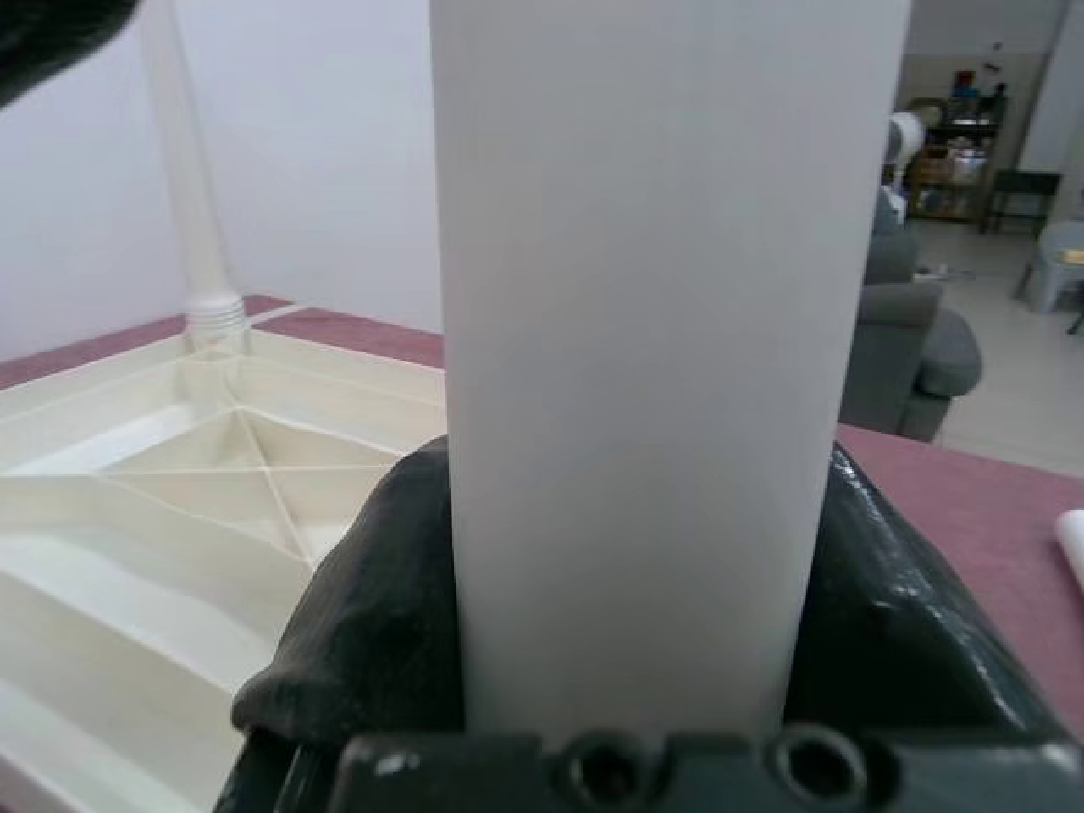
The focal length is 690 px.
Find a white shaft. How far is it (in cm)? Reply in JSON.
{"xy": [661, 165], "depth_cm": 5.2}
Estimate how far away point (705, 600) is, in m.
0.057
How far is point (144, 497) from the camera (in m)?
0.365
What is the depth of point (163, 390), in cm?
53.6
